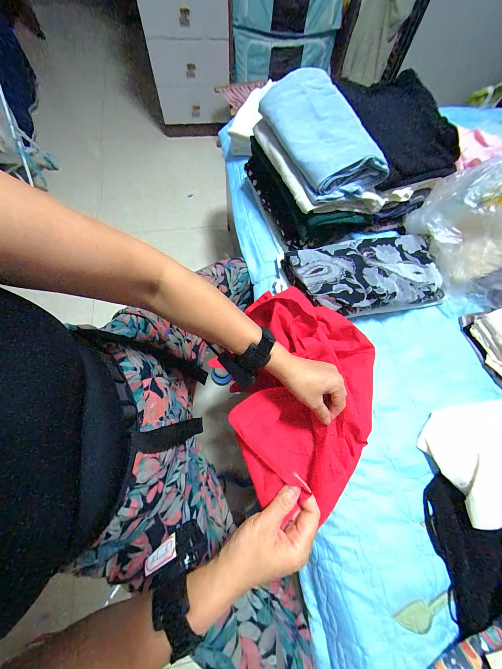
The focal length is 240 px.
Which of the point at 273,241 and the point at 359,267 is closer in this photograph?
the point at 359,267

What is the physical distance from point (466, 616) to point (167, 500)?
0.469 m

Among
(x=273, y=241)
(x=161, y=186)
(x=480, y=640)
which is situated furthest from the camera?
(x=161, y=186)

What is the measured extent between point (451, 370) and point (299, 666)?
0.547m

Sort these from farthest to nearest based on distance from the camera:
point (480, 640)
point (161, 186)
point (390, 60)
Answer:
1. point (390, 60)
2. point (161, 186)
3. point (480, 640)

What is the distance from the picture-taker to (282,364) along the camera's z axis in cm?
35.3

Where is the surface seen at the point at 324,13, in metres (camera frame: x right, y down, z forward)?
(0.383, -1.665, 1.256)

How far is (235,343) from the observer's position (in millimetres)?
339

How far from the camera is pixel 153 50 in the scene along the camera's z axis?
1293 mm

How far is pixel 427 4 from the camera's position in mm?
1224

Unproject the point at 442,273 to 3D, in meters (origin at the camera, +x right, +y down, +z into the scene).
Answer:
(0.422, -0.134, 0.533)

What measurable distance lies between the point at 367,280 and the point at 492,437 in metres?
0.352

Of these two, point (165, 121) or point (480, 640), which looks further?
point (165, 121)

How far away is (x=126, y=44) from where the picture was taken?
1.285 metres

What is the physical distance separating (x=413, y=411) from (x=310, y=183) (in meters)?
0.483

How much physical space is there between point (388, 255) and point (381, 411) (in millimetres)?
316

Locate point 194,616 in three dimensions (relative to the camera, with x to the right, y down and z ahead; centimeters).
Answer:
(-5.5, 27.2, 23.5)

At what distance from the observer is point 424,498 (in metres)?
0.412

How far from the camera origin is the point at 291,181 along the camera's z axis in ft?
1.630

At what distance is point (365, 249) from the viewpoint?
0.521m

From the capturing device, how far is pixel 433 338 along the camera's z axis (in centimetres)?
53.9

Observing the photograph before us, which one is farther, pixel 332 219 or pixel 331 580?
pixel 332 219

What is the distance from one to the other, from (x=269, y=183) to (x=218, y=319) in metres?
0.426
